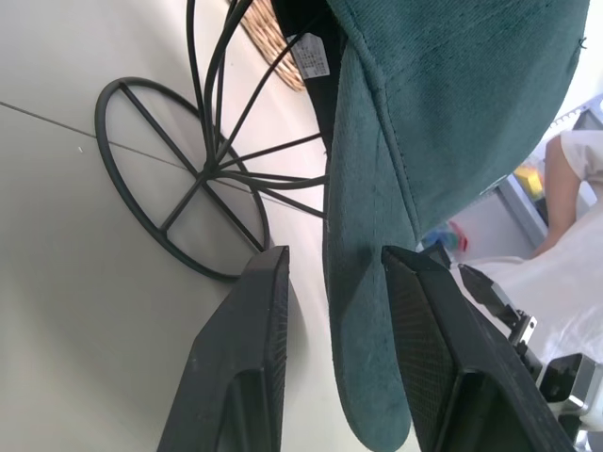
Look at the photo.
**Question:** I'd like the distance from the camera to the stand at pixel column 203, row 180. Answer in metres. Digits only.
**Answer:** 0.214

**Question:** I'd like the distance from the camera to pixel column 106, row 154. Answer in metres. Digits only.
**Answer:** 0.155

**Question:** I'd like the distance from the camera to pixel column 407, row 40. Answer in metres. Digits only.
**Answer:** 0.093

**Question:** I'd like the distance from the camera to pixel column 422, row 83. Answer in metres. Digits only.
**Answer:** 0.102

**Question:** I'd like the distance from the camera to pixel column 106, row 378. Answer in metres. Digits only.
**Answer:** 0.110

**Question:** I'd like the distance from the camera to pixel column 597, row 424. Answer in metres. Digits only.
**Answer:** 0.251

